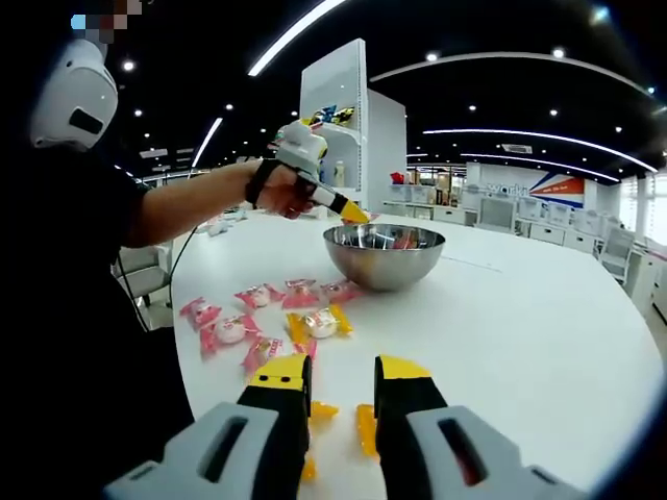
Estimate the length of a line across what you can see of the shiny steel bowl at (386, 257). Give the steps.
Real span ≈ 15.7 cm
Opposite edges: (330, 257), (439, 257)
Span in pixels = 439 − 330 = 109 px
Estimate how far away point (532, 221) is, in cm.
158.2
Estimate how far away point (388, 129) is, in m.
3.069
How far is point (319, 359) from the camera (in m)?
0.202
